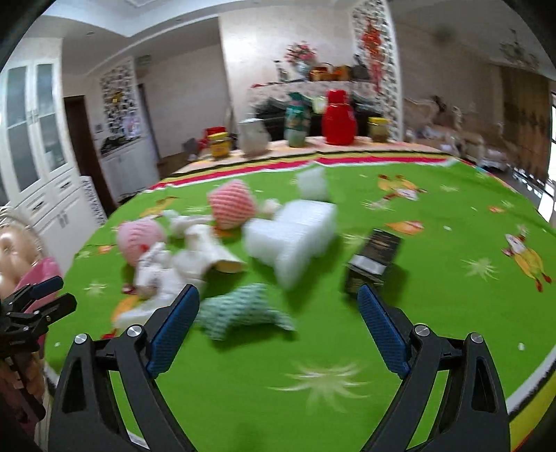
1. distance from camera to point (435,90), in m?
2.267
2. distance from camera to point (367,181), in m?
0.458
3. distance from camera to point (178,339), in m?
0.077
4. distance from camera to point (306,79), in m?
2.144
5. distance from camera to point (441,125), in m?
2.473
6. distance from camera to point (388,247), in m?
0.209
7. Estimate the distance that separates point (388,247) and point (441,125). Answer in m.
3.846
